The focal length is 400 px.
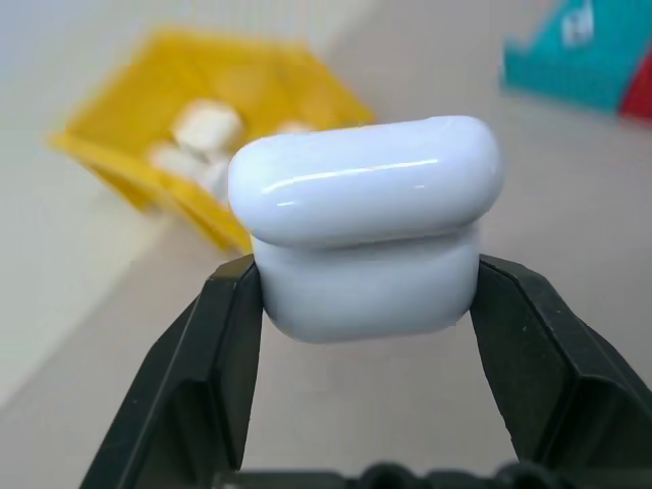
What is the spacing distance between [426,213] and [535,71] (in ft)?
0.743

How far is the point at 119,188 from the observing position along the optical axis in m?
0.253

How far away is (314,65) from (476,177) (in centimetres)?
17.4

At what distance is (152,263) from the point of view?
0.255 m

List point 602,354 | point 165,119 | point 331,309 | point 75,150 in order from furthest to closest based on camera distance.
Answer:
point 165,119
point 75,150
point 331,309
point 602,354

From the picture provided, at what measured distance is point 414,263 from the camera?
82mm

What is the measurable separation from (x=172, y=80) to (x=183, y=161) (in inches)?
2.40

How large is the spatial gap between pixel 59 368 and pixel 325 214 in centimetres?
24.8

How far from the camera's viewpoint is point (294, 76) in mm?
230

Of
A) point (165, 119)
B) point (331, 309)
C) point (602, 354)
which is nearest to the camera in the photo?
point (602, 354)

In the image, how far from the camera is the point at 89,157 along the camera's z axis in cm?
21.4

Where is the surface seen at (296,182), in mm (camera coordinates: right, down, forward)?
(-5, -11, 72)

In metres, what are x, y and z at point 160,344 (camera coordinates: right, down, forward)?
(-0.027, 0.016, 0.065)

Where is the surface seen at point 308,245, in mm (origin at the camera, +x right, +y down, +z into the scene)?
(-3, 0, 78)

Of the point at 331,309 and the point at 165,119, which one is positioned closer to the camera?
the point at 331,309

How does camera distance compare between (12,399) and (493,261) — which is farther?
(12,399)

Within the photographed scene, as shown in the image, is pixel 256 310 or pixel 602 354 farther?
pixel 256 310

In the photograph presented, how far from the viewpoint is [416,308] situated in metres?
0.084

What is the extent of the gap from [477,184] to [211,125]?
243 millimetres

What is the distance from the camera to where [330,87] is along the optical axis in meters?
0.225

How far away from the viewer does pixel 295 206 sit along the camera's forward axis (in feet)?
0.237

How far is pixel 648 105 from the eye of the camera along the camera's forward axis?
0.702 feet

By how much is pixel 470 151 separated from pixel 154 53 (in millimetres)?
271
